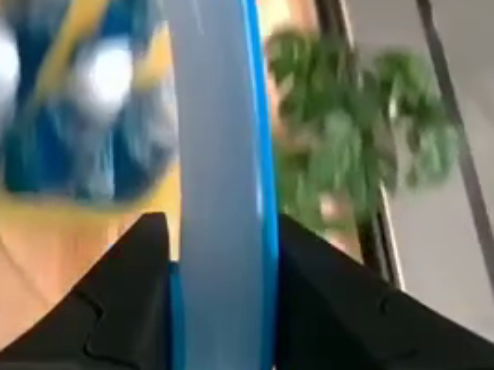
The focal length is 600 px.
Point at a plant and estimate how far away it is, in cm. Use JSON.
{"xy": [361, 103], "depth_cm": 46.1}
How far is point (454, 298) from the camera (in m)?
1.713
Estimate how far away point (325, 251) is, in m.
0.087
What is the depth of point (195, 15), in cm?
7.4
